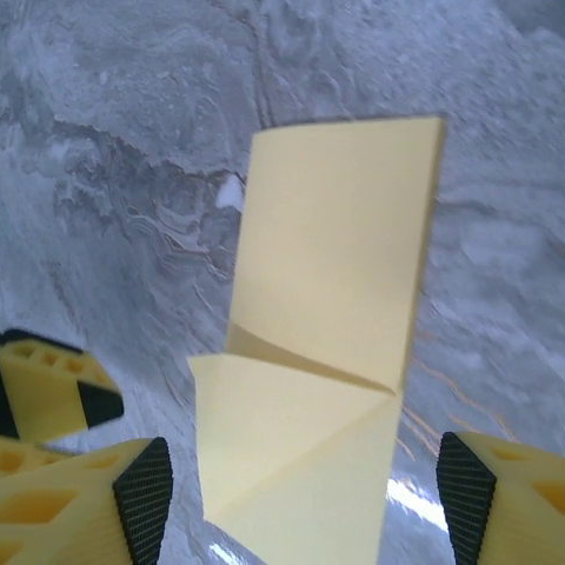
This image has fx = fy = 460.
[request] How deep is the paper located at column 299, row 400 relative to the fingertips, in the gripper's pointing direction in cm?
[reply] 8.5 centimeters
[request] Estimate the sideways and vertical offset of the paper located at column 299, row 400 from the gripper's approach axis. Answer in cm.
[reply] Left: 0.1 centimeters, down: 5.6 centimeters
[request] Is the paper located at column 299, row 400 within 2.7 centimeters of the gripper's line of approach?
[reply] No
